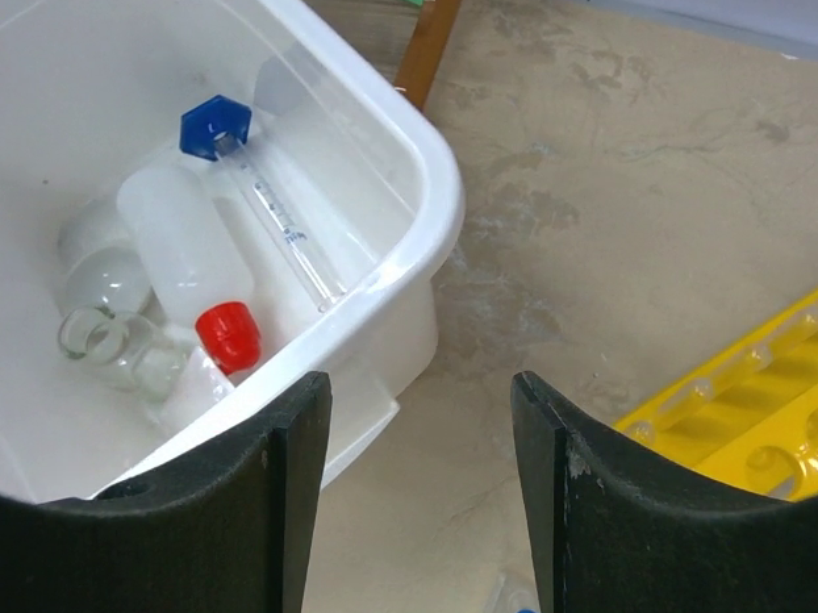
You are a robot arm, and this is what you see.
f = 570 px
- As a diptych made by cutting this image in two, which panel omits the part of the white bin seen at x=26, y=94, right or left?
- Right
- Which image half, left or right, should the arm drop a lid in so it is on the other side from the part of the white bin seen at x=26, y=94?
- Right
